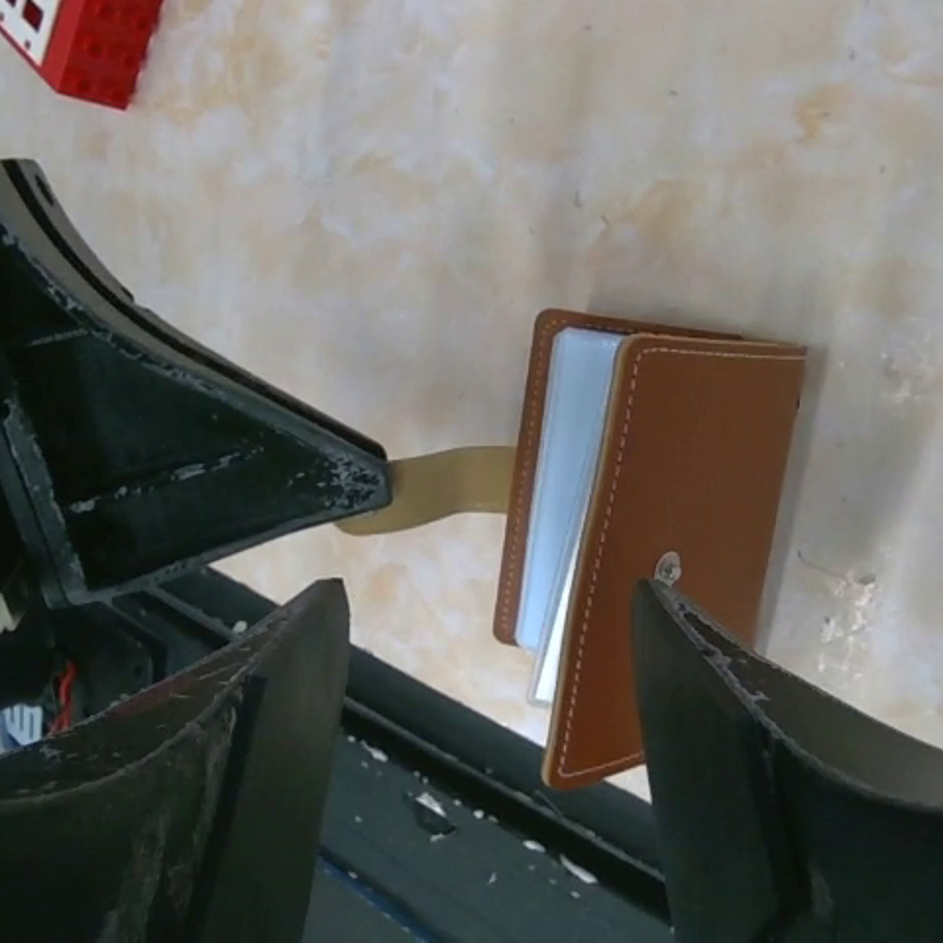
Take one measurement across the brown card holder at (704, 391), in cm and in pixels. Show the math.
Physical span ≈ 10.5 cm
Edges: (604, 776), (673, 328)
Span in the image = √((673 − 604)² + (776 − 328)²) = 453 px
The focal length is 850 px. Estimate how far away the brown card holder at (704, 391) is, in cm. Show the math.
Distance from the camera = focal length × physical span ÷ span in the image = 850 × 10.5 ÷ 453 = 19.7 cm
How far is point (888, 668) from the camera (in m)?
0.226
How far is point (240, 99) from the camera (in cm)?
33.5
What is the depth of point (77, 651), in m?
0.432
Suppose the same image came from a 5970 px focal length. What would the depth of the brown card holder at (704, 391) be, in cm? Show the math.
Distance from the camera = focal length × physical span ÷ span in the image = 5970 × 10.5 ÷ 453 = 138.4 cm
